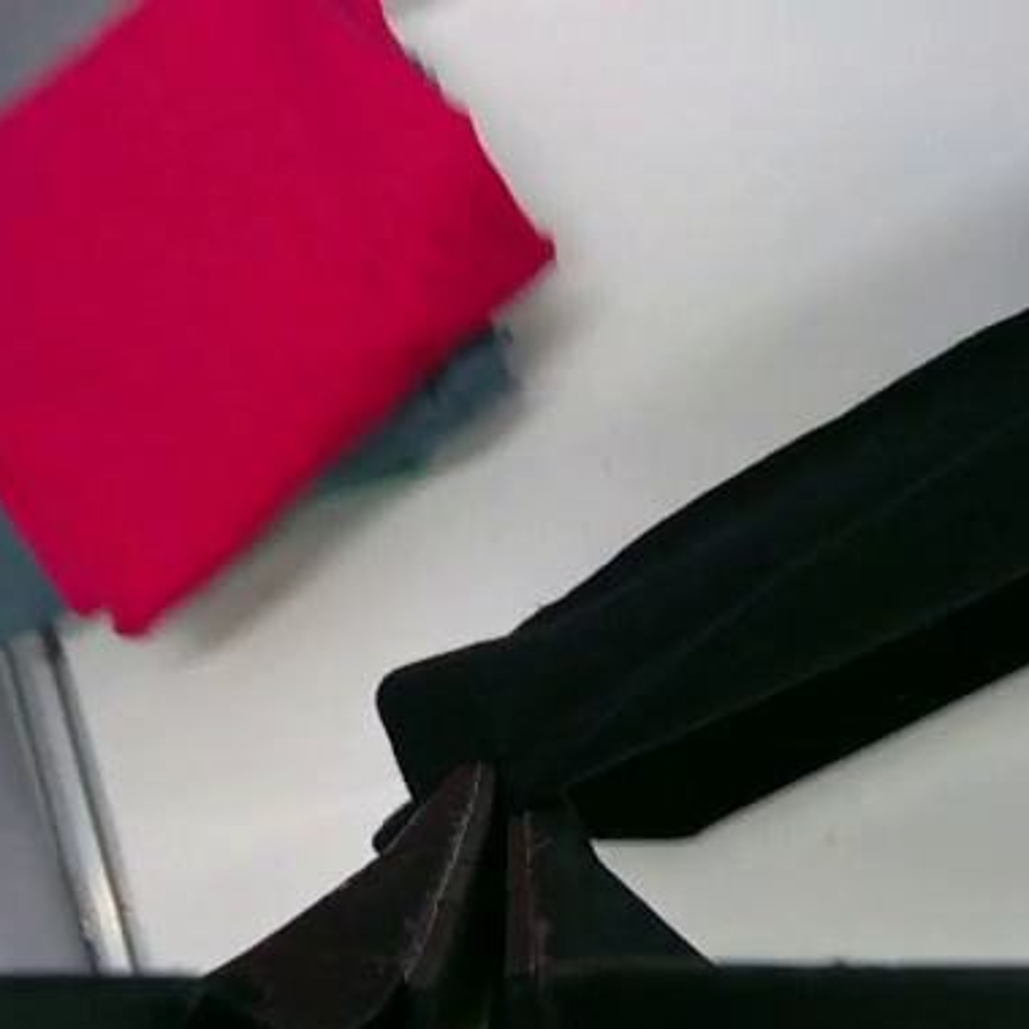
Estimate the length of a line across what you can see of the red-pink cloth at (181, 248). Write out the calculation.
True span ≈ 18.2 cm
Endpoints: (51, 79), (341, 455)
Span in pixels = √((341 - 51)² + (455 - 79)²) = 475 px
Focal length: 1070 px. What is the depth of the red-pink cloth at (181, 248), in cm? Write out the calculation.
Distance = focal length · true span / span in pixels = 1070 · 18.2 / 475 = 41.0 cm
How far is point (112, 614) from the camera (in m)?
0.419
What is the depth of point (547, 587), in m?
0.462
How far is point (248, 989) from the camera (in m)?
0.071
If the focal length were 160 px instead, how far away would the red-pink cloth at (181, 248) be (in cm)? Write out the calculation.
Distance = focal length · true span / span in pixels = 160 · 18.2 / 475 = 6.1 cm
